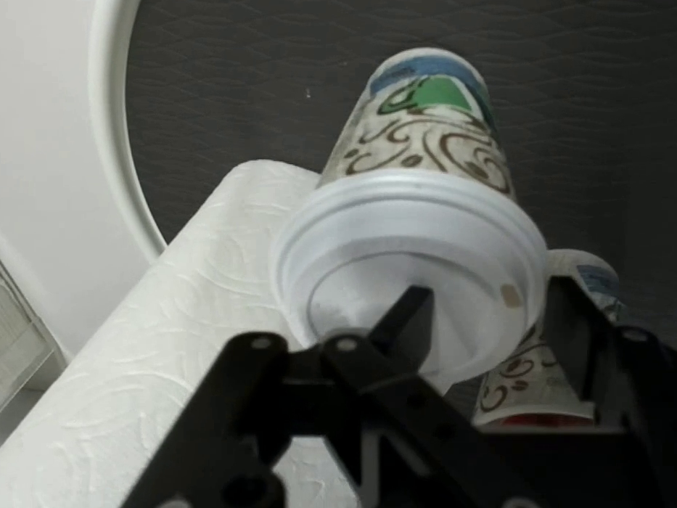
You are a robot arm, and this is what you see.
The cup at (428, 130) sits 6in from the camera.
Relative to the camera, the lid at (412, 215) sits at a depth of 5in.
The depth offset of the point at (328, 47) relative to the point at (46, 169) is -6in.
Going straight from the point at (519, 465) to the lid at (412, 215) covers 3in.
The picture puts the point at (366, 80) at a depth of 10in.
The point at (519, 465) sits 3in from the camera.
